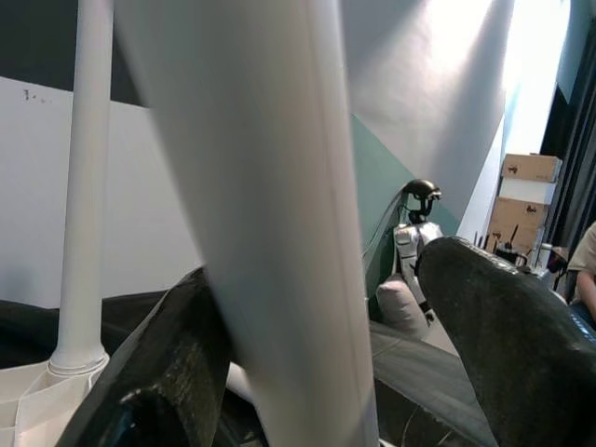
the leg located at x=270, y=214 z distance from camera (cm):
6.2
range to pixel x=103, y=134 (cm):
32.6
